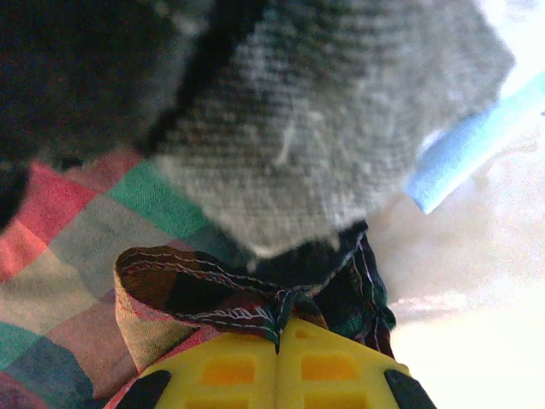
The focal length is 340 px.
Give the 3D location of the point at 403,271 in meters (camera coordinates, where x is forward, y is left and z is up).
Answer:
(0.125, -0.049, -0.024)

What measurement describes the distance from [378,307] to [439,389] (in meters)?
0.054

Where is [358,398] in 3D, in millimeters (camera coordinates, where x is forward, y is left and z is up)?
(58, -15, -33)

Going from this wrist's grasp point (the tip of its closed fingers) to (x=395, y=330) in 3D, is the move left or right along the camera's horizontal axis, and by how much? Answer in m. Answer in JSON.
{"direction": "right", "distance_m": 0.049}

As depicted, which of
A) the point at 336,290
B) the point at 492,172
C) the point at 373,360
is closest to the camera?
the point at 373,360

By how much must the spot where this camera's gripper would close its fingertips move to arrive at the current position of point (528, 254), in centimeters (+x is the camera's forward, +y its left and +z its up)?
(1.3, -8.1, 2.1)

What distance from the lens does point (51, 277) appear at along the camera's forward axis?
161mm

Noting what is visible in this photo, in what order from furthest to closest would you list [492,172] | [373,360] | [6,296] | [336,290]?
[6,296]
[336,290]
[492,172]
[373,360]

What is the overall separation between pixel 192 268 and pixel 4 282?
126 millimetres

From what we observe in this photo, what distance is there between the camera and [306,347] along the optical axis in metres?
0.073

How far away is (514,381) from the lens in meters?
0.124

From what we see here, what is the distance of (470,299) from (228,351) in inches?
3.67

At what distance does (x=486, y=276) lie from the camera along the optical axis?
114 mm

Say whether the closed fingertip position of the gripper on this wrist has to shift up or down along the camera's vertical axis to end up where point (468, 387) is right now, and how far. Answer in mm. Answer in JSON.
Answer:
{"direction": "down", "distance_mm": 36}

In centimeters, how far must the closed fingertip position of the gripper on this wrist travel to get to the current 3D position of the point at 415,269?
6.1

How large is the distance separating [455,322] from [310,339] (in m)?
0.077

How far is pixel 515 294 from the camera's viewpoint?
0.368ft

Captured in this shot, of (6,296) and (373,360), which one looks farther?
(6,296)

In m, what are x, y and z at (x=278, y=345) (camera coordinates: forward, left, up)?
(0.074, -0.001, -0.030)

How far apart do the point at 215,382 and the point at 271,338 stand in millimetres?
17

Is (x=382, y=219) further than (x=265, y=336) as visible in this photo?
Yes

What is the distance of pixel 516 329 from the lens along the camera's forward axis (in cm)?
11.6

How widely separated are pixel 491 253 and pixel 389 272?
0.034 meters

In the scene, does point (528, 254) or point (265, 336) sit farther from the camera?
point (528, 254)

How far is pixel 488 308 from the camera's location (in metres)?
0.118

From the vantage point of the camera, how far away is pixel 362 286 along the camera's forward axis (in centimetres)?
12.1

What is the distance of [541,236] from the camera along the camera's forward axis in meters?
0.103
